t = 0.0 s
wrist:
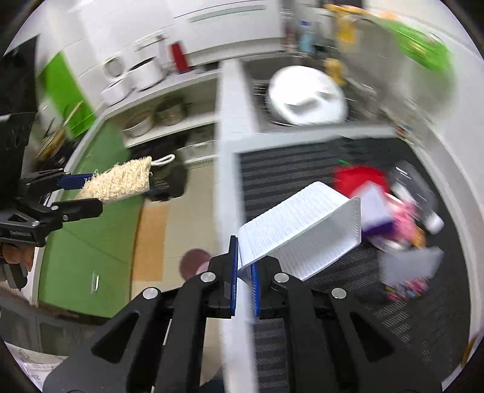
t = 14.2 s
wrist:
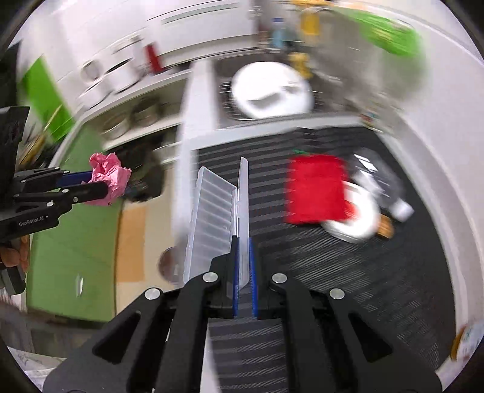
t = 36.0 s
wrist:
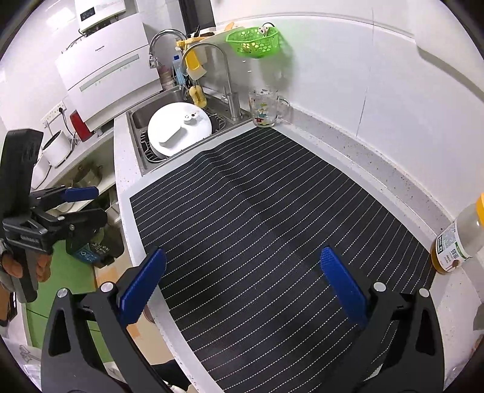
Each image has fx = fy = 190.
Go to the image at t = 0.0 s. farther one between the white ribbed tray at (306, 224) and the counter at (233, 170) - The counter.
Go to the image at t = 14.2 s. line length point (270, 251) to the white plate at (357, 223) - 5.3 inches.
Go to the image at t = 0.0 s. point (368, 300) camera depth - 7.2 inches.
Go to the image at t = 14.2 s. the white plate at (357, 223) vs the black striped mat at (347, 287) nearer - The black striped mat.
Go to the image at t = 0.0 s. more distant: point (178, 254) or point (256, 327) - Point (178, 254).
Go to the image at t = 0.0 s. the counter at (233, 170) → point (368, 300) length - 12.5 inches.
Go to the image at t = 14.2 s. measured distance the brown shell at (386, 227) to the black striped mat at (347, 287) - 4.5 inches.
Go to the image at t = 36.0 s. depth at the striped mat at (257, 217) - 13.3 inches.
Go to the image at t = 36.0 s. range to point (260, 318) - 9.1 inches.
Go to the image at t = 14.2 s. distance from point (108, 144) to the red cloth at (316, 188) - 61.3 inches.
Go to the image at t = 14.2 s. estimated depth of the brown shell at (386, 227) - 9.0 inches.
